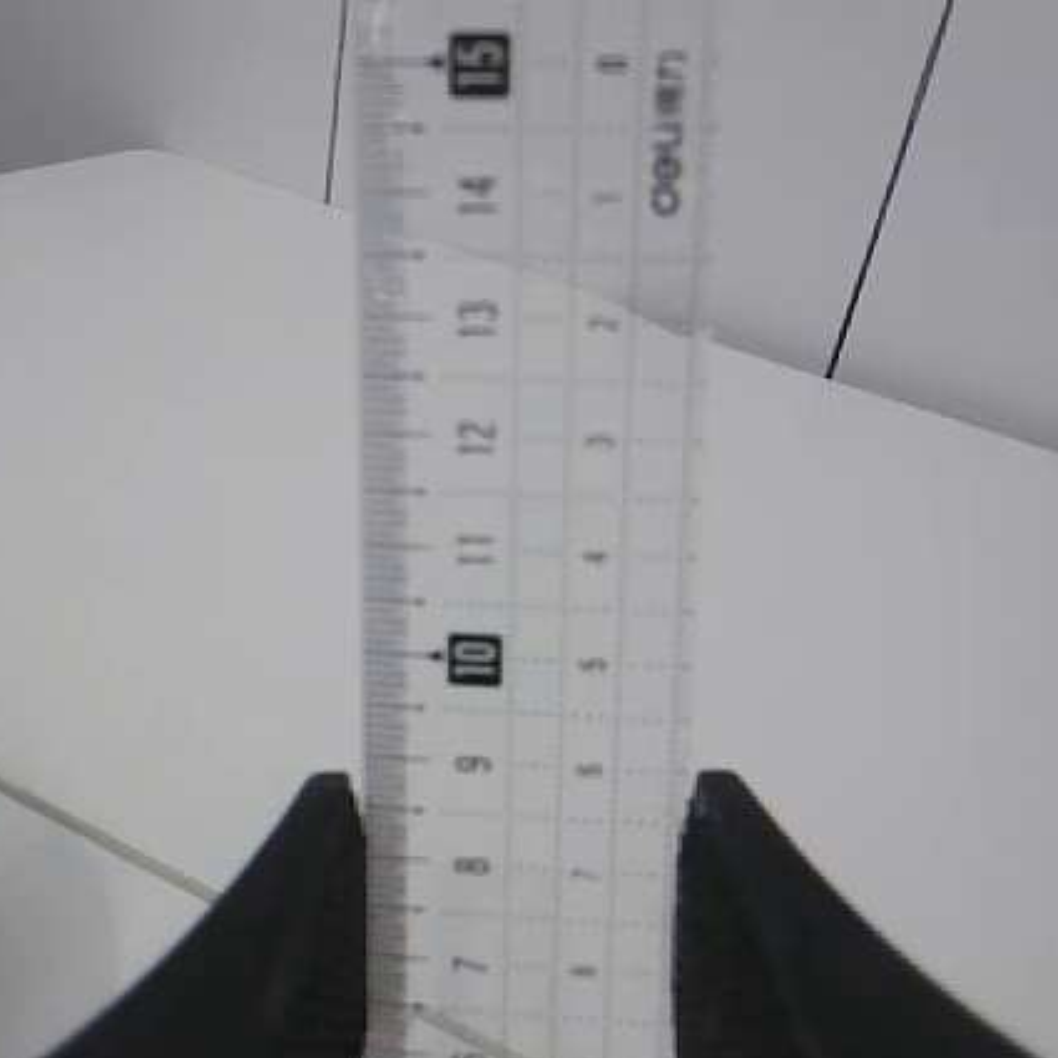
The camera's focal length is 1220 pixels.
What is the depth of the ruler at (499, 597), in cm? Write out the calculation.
Real span ~ 2.9 cm
Opposite edges: (364, 597), (688, 597)
Span in the image = 688 - 364 = 324 px
Depth = focal length * real span / span in the image = 1220 * 2.9 / 324 = 10.9 cm
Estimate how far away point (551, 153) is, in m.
0.103
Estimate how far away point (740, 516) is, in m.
0.610
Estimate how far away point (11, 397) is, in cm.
59.1
